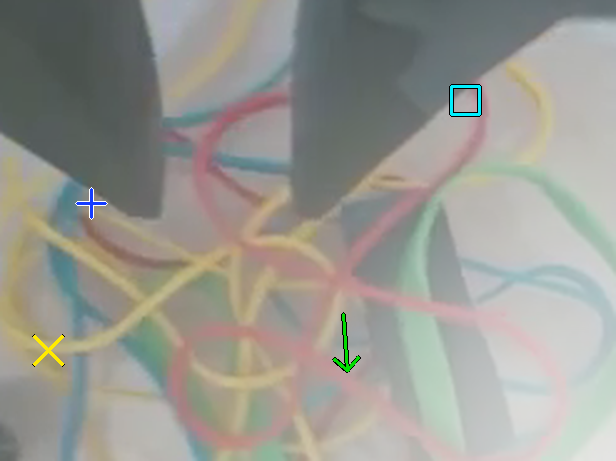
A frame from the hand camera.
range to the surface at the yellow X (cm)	16.5
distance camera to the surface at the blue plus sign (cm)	17.0
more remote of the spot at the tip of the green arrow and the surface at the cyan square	surface at the cyan square
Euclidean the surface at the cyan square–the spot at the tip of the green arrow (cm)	6.6
